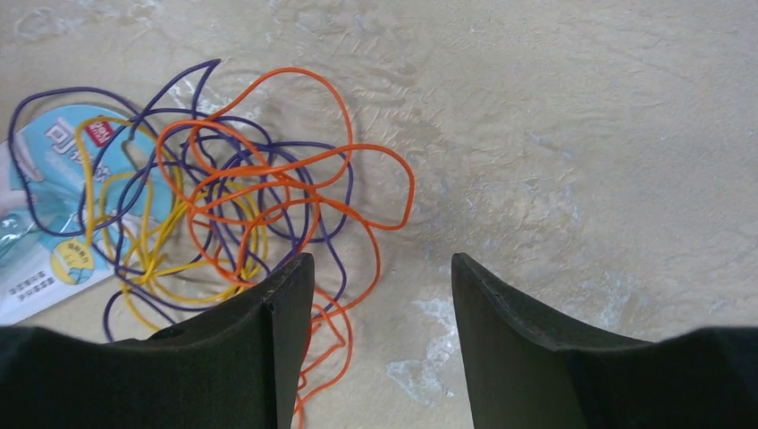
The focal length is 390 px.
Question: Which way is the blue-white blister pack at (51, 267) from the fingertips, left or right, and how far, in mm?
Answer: Close to 165mm left.

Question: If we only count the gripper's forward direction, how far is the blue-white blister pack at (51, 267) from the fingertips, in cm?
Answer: Close to 1.9cm.

